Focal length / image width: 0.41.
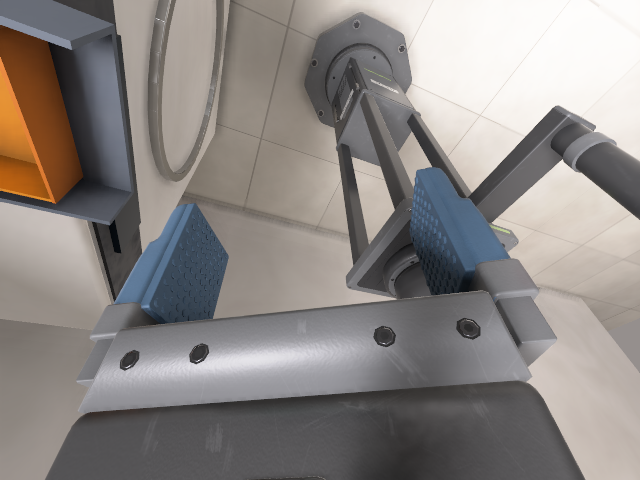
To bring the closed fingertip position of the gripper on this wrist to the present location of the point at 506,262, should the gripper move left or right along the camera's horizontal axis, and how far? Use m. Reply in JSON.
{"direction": "right", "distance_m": 0.055}

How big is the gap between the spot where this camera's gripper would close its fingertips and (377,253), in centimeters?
28.4

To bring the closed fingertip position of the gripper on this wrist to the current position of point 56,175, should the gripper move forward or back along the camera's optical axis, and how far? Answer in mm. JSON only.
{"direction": "forward", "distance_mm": 123}

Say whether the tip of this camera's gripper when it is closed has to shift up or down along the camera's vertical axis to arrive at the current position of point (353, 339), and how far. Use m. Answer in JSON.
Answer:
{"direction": "down", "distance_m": 0.032}

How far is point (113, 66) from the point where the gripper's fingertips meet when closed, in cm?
22.9

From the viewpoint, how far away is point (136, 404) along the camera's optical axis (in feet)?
0.194

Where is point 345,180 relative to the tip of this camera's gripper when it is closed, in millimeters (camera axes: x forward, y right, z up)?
(505, 64, 127)

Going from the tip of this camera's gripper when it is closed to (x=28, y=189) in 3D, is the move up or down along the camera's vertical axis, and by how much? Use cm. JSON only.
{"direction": "up", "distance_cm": 3.7}

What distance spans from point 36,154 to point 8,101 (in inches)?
2.38

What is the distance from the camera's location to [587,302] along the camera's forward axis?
7.608 ft

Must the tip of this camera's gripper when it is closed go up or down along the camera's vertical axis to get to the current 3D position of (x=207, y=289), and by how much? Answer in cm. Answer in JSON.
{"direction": "down", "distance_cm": 3.2}

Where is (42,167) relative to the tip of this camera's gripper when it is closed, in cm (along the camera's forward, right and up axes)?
(10.5, -23.2, 5.2)

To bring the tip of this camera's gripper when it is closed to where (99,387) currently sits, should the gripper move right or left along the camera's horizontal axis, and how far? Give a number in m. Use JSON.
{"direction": "left", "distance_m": 0.046}

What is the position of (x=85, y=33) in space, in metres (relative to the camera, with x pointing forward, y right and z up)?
(0.184, -0.157, 0.138)

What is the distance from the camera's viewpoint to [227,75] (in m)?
1.034

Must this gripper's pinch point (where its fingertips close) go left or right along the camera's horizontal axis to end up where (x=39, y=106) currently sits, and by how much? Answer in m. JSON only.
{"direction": "left", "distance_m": 0.216}

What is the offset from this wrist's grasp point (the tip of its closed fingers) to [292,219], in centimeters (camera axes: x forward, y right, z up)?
(143.2, -15.1, 10.6)

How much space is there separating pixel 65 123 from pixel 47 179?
0.053m

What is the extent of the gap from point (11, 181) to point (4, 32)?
14.1 cm

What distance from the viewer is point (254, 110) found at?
1.128 meters
